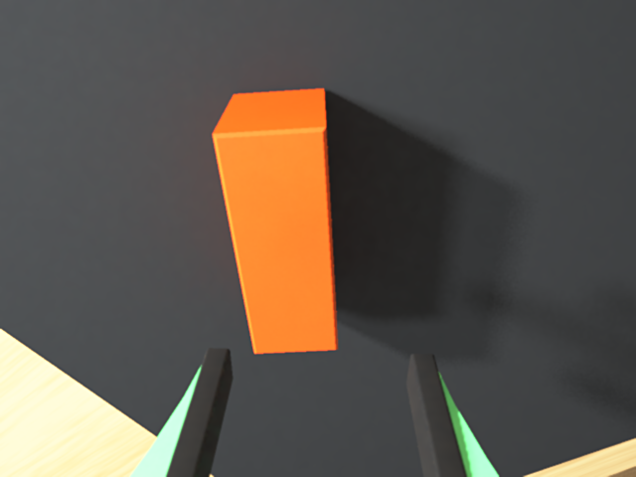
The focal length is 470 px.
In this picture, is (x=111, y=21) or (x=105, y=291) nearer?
(x=111, y=21)

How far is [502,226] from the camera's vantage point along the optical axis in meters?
0.159

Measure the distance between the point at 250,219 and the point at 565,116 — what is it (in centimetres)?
9.8

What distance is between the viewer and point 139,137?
14.2 cm

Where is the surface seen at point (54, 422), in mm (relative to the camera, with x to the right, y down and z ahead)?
(-123, 86, 216)

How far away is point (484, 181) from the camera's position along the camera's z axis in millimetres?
150

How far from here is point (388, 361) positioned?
0.194 meters

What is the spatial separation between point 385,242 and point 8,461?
22.1 centimetres

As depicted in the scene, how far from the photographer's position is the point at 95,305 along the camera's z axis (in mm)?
178

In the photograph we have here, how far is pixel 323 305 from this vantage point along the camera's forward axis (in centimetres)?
13.3

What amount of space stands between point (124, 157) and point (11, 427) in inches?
6.26

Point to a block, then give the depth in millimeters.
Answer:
(280, 217), 117 millimeters

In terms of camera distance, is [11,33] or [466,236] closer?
[11,33]

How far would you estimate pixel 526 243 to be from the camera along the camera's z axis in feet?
0.535

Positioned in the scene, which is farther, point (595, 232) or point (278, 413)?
point (278, 413)

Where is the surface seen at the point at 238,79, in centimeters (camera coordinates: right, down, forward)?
(-2.2, -4.5, 13.2)

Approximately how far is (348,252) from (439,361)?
0.223ft

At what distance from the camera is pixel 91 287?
17.3cm
